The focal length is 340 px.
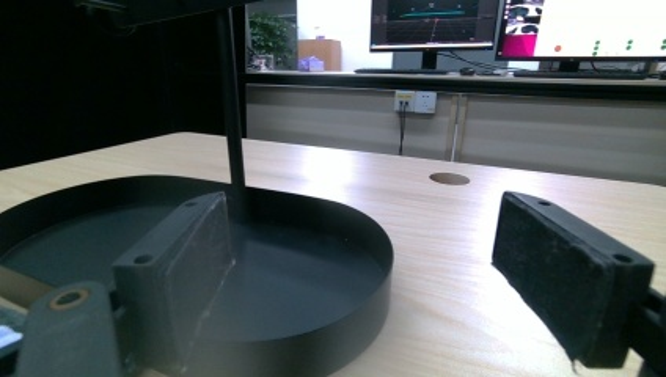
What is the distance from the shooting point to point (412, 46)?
166.5cm

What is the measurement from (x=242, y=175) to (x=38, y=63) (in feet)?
2.69

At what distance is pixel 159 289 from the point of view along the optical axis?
64 mm

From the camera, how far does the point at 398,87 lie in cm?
136.6

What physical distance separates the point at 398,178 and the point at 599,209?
20.8 cm

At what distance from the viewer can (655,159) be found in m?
1.07

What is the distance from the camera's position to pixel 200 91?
1.24 m

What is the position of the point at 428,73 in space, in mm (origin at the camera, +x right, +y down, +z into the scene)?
(423, -509, 1506)

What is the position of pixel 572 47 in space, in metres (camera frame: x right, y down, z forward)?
(0.967, -0.565, 1.364)

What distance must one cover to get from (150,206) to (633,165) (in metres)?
1.39

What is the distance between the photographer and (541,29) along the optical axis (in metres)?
1.40

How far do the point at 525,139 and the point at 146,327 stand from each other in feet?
4.58

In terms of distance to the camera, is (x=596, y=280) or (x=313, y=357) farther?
(x=313, y=357)

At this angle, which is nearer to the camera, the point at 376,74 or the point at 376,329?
the point at 376,329

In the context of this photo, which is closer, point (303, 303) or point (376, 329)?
point (376, 329)

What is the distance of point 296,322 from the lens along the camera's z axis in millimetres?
187

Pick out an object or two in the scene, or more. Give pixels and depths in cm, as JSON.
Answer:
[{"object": "tray", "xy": [338, 234], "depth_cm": 26.9}]

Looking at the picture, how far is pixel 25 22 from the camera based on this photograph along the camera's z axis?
74.9 centimetres
